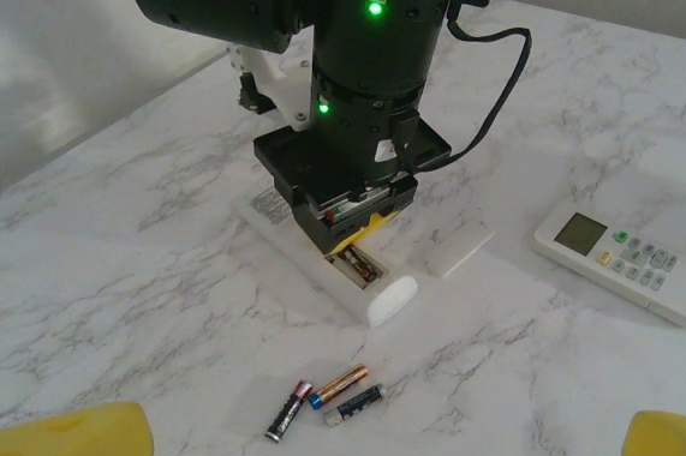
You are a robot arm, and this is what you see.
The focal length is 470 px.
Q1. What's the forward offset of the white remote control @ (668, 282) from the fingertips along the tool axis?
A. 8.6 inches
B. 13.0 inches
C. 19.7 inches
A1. A.

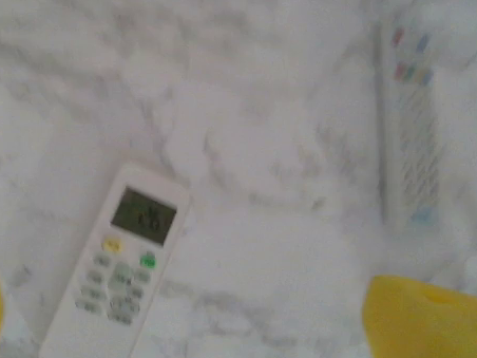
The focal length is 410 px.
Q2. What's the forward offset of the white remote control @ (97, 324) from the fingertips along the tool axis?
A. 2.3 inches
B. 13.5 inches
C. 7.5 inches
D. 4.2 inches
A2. D.

